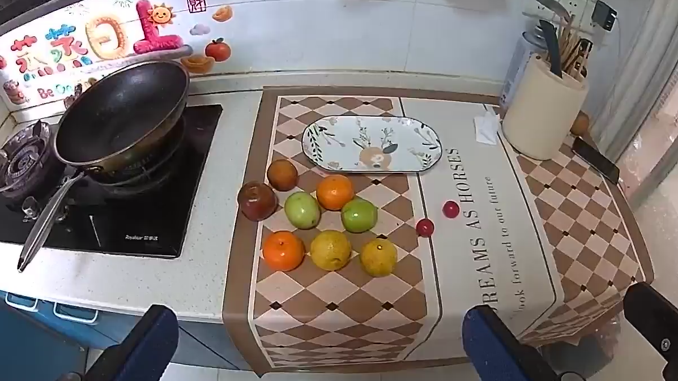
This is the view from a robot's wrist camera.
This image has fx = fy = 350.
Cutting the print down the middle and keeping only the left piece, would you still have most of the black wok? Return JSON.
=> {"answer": "yes"}
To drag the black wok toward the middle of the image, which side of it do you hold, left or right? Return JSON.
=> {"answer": "right"}
